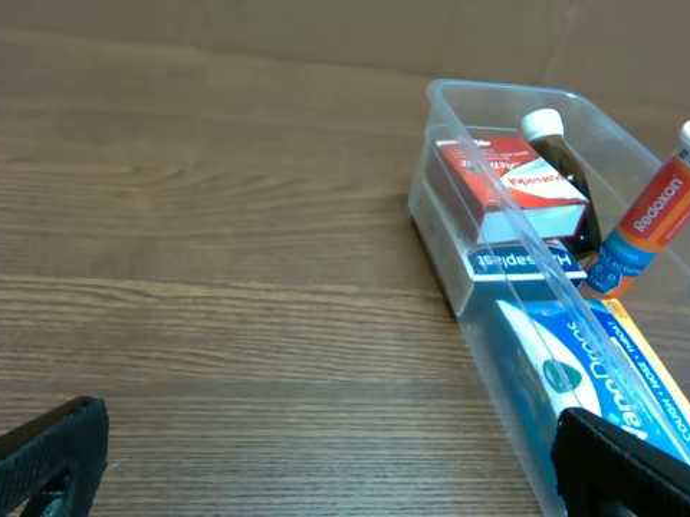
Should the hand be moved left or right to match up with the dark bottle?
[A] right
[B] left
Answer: A
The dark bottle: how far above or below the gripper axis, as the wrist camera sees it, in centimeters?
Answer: 1.0 cm up
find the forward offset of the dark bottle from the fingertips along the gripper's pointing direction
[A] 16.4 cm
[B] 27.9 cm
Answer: B
